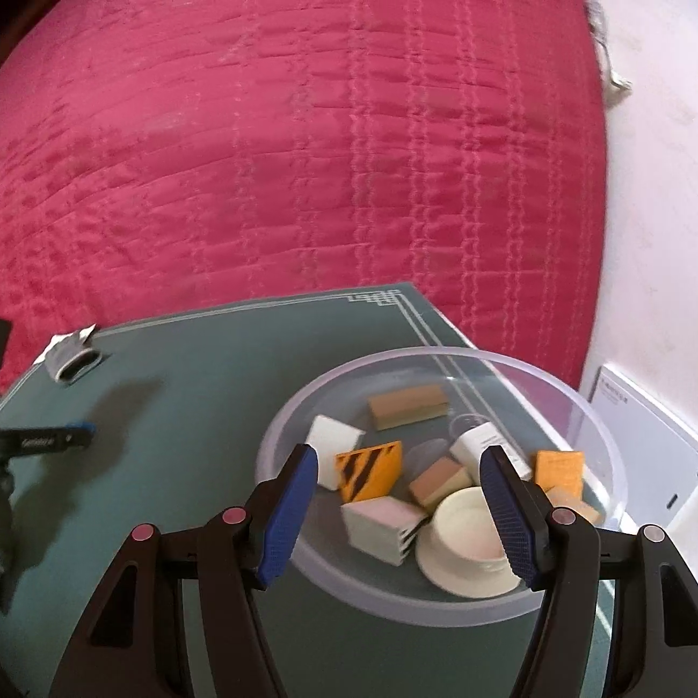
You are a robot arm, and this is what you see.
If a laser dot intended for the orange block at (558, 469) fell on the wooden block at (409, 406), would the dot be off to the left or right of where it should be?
left
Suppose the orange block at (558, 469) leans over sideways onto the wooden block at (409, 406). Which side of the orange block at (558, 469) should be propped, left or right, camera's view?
left
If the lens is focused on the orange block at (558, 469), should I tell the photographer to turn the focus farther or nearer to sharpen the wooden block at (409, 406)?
farther
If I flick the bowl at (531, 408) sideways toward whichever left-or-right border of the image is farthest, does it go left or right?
left
